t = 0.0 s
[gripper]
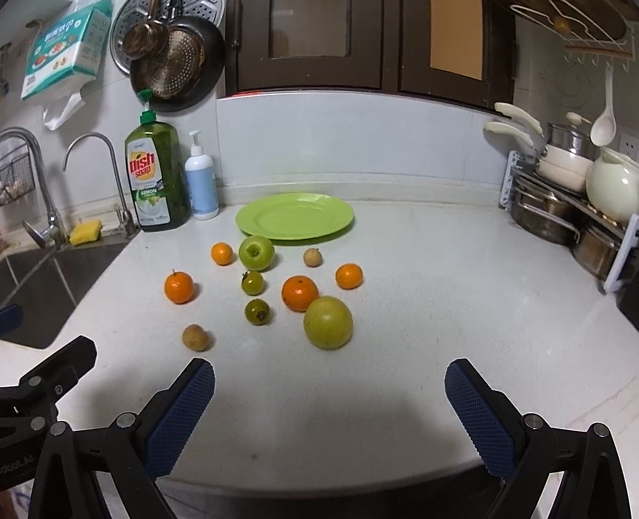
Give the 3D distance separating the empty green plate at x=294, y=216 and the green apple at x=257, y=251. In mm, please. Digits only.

198

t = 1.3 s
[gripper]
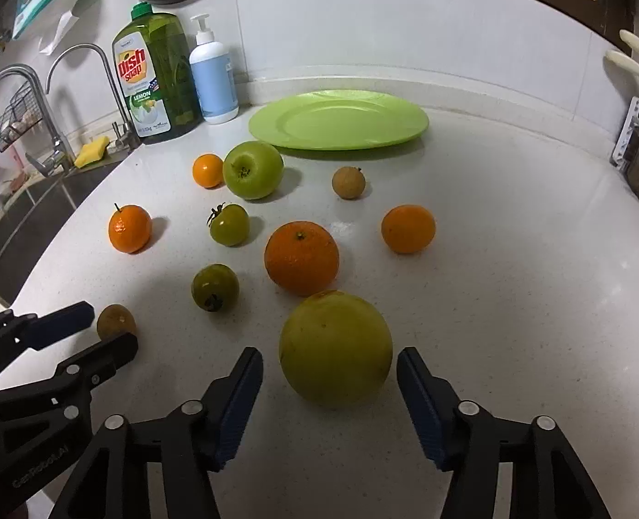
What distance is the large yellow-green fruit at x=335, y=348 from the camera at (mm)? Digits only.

97

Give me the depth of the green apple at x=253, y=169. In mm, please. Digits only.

207

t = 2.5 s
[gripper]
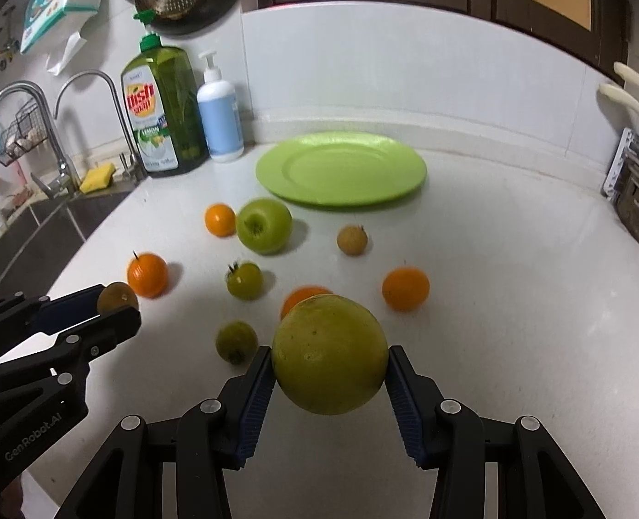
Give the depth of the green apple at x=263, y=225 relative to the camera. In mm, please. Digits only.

234

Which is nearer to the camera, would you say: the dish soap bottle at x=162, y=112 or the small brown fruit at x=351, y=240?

small brown fruit

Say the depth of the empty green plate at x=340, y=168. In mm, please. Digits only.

370

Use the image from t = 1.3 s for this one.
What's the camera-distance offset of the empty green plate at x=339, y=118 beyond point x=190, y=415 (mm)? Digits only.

277

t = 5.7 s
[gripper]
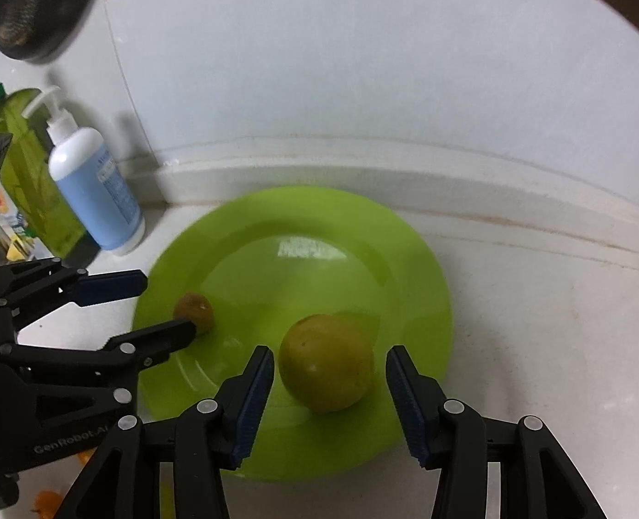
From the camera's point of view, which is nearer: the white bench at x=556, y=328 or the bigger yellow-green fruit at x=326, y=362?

bigger yellow-green fruit

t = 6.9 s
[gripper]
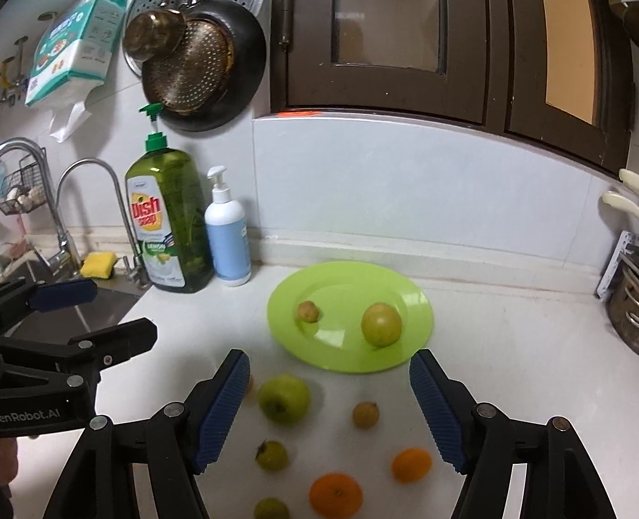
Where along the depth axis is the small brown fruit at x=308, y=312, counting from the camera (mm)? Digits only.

356

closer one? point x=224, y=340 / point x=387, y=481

point x=387, y=481

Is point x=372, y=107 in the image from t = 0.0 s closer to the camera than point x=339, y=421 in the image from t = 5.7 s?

no

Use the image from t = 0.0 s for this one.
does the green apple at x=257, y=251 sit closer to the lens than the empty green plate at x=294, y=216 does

yes

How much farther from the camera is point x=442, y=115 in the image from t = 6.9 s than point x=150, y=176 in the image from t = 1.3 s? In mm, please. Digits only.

96

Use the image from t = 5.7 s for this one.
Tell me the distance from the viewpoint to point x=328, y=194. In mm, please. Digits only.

237

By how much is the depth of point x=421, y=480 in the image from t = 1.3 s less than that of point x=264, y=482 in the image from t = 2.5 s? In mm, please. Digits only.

29

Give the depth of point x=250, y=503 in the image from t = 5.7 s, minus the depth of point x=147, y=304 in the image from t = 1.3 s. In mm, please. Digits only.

-58

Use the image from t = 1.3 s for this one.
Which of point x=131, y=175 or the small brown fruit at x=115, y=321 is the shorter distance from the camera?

small brown fruit at x=115, y=321

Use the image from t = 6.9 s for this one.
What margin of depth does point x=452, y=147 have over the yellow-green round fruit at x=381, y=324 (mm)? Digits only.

53

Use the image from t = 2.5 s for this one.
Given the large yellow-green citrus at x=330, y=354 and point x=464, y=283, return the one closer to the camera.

large yellow-green citrus at x=330, y=354

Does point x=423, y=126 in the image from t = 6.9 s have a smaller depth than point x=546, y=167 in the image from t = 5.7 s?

no

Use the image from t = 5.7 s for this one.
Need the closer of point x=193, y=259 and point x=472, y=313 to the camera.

point x=472, y=313

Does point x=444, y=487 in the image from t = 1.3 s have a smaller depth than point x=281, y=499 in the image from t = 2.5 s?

yes

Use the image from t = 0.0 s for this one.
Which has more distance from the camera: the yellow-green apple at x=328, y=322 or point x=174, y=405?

yellow-green apple at x=328, y=322

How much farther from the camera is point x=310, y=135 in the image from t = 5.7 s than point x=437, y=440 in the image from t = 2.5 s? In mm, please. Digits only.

162

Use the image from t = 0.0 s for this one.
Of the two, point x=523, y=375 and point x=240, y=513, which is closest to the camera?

point x=240, y=513

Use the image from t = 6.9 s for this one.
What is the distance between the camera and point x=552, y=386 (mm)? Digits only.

248

